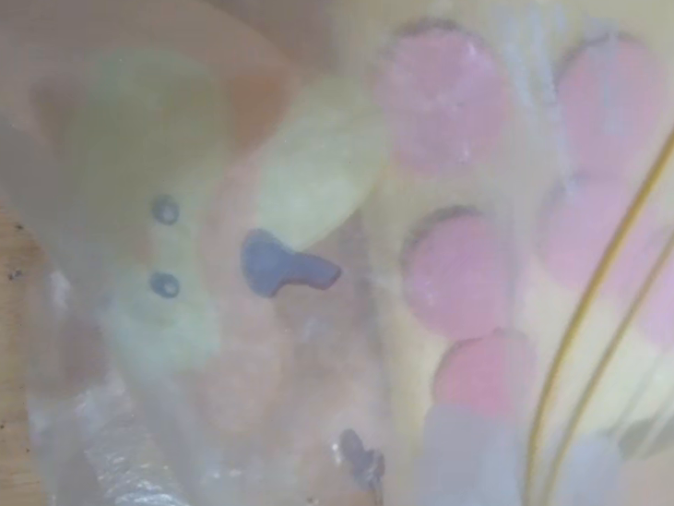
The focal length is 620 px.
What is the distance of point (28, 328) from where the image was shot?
0.709ft

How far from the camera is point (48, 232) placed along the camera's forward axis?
8.04 inches

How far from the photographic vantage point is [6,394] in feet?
0.731

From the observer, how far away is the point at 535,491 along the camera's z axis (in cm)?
8.9

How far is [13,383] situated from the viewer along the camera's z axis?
222mm
